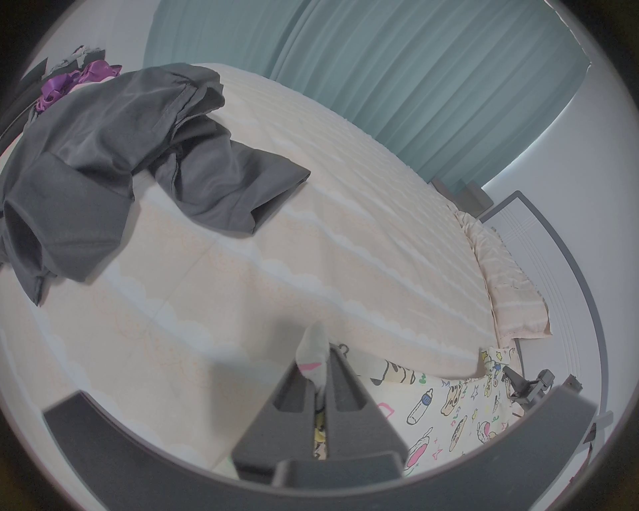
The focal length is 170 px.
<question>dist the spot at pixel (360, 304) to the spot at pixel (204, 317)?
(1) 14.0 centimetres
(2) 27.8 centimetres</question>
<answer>(1) 14.0 centimetres</answer>
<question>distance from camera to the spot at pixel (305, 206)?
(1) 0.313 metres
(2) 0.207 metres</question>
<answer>(2) 0.207 metres</answer>
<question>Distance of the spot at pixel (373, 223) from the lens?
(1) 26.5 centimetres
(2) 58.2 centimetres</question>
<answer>(1) 26.5 centimetres</answer>
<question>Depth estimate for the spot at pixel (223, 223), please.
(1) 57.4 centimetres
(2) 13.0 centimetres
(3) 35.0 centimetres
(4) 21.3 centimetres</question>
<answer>(2) 13.0 centimetres</answer>
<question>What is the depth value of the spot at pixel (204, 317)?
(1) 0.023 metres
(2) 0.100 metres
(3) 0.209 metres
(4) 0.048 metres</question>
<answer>(2) 0.100 metres</answer>
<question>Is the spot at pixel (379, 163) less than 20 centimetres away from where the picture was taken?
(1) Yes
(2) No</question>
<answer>(2) No</answer>
